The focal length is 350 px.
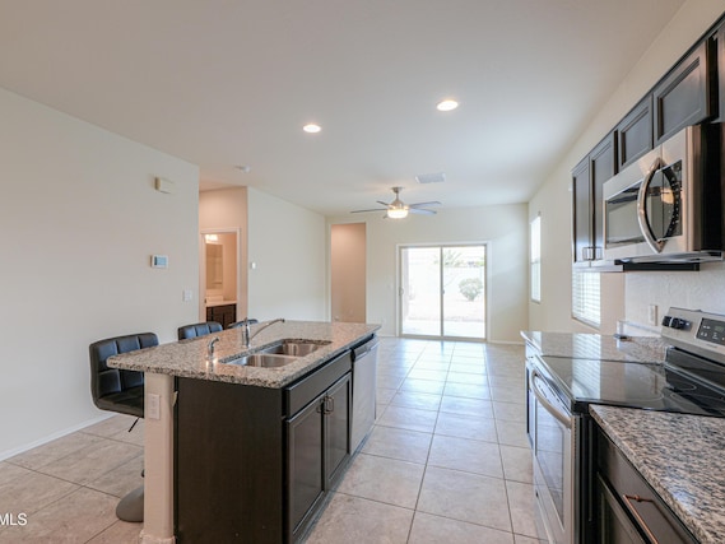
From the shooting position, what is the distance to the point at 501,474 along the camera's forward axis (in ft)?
8.10

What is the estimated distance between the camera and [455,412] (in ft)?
11.5

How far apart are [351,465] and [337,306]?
6221 millimetres

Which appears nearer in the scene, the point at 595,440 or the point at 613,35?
the point at 595,440

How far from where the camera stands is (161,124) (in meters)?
3.06

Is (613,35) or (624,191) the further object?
(613,35)

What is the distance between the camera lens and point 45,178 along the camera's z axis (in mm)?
2719

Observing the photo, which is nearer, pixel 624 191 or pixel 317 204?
pixel 624 191

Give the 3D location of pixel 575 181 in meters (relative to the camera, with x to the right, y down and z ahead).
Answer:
(1.52, -0.65, 2.60)

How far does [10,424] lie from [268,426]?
2.45 meters

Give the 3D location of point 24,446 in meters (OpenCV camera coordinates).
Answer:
(-2.61, 1.35, 2.57)

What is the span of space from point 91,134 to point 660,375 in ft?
14.4

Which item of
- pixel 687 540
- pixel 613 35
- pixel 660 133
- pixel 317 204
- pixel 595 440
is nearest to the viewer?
pixel 687 540

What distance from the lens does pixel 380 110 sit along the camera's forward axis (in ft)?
9.50

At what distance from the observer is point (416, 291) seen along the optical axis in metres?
7.41

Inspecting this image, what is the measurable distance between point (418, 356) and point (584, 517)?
4.60 metres

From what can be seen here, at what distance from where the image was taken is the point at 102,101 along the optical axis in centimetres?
265

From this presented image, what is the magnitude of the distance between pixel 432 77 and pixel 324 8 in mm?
934

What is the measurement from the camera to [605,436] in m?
1.18

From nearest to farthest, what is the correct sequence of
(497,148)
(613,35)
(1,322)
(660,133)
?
1. (660,133)
2. (613,35)
3. (1,322)
4. (497,148)

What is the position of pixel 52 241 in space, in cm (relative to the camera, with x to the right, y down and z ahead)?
(-256, -25, 277)

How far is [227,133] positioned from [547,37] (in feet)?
8.65

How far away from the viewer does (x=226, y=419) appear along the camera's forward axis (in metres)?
1.62
